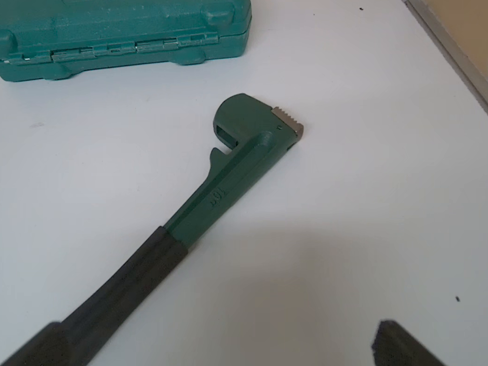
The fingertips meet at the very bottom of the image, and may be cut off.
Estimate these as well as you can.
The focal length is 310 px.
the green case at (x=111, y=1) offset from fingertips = left by 9.3 centimetres, up by 8.6 centimetres and forward by 24.1 centimetres
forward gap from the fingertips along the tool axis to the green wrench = 13.1 centimetres
